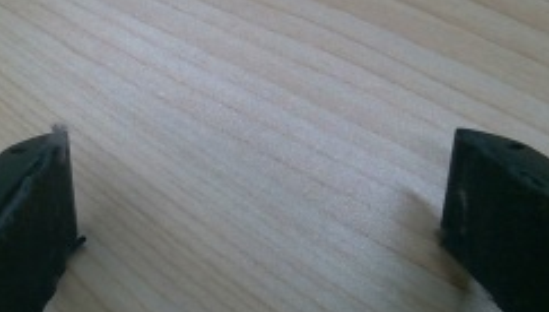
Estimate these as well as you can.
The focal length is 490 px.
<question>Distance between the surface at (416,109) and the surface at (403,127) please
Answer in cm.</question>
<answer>approx 0.8 centimeters</answer>
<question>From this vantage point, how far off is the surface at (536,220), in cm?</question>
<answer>Somewhere near 8.0 centimeters.</answer>
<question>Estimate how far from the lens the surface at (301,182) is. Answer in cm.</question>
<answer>14.5 centimeters from the camera.</answer>
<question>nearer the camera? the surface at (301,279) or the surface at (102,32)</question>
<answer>The surface at (301,279), by the look of it.</answer>
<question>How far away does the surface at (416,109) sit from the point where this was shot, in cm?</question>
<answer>That's 15.7 centimeters.</answer>
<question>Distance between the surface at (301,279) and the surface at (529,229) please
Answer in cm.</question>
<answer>Looks like 6.6 centimeters.</answer>
